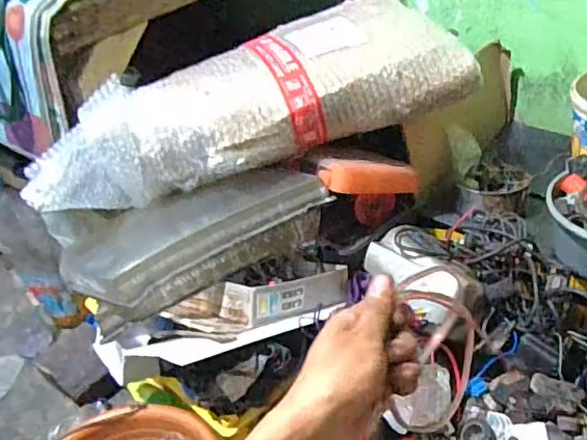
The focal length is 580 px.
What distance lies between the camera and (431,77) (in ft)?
2.92

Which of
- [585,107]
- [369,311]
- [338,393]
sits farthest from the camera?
[585,107]

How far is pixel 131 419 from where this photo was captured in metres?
0.83

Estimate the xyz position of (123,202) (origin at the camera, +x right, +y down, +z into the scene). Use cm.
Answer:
(-25.6, -2.4, 93.6)

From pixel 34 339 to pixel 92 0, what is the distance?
655 millimetres

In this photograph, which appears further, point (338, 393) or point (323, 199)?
point (323, 199)

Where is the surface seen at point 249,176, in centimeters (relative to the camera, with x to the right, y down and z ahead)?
(-6.4, -6.5, 92.3)

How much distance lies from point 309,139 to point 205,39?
0.29 meters

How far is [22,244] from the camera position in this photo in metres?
1.14

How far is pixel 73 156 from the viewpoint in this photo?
85.3cm

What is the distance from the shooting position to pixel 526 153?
4.057 feet

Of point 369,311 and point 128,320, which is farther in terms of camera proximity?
point 128,320

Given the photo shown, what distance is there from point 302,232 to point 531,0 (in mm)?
647

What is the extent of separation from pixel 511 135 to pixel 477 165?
21.5 cm

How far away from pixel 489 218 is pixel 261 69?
1.471 feet

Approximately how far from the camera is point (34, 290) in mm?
1183

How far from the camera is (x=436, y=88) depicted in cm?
89.2

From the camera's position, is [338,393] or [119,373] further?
[119,373]

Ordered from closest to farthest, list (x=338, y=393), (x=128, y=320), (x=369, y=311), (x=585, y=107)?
1. (x=338, y=393)
2. (x=369, y=311)
3. (x=128, y=320)
4. (x=585, y=107)

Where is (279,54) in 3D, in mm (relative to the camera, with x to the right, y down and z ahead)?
(-17, -255, 933)

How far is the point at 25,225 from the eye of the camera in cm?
113.8

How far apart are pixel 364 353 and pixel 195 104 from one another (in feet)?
1.93

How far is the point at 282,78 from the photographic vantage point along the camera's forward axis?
2.909 feet
